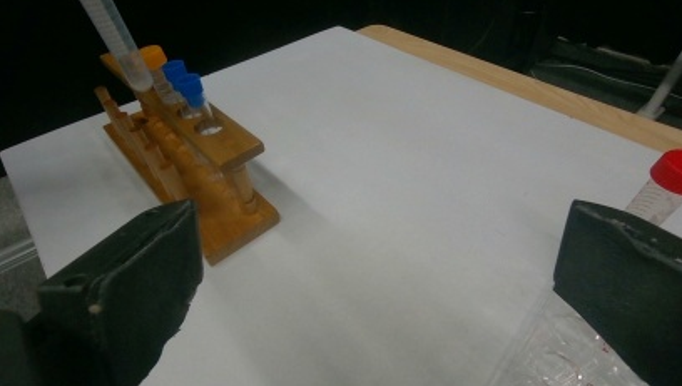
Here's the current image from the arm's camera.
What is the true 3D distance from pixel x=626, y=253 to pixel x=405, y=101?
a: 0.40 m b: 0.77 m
a
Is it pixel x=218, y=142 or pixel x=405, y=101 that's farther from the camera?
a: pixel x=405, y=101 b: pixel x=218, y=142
a
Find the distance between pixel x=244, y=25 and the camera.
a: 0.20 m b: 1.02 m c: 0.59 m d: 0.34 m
b
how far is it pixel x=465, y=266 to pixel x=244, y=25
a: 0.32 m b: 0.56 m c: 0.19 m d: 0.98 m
d
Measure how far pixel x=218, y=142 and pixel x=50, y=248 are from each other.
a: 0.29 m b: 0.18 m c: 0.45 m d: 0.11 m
b
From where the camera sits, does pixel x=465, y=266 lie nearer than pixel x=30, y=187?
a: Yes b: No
a
